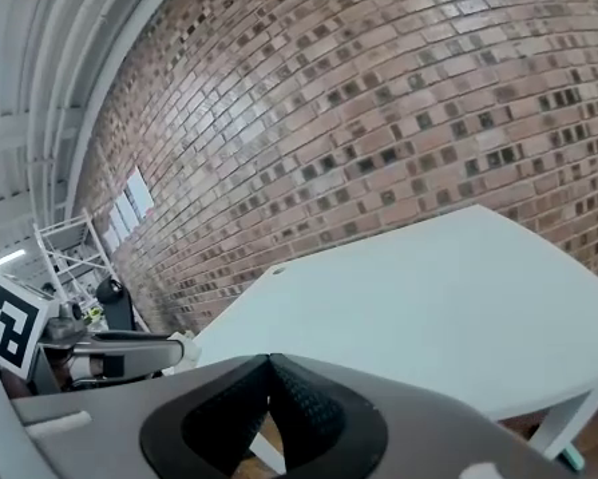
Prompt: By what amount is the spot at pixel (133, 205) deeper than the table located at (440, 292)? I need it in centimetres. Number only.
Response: 86.0

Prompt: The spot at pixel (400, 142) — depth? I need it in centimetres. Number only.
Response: 57.6

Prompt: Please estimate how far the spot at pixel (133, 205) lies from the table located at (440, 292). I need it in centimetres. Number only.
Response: 167.2

